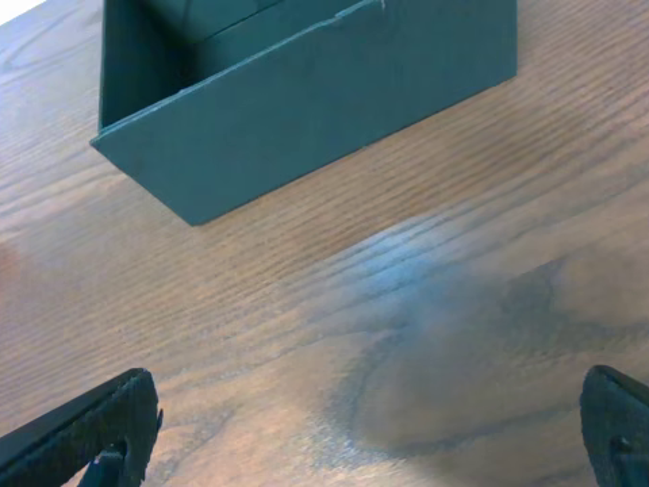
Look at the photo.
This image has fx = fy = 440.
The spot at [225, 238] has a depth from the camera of 25 cm.
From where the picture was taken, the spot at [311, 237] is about 23 cm away.
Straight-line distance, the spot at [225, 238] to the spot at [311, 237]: 5 cm.
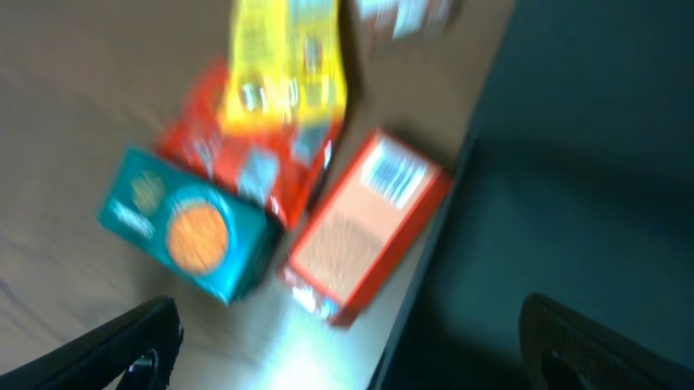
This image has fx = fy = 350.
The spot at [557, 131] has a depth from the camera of 28 cm.
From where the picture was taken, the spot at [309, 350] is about 31 cm away.
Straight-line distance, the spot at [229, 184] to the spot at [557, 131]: 28 cm.
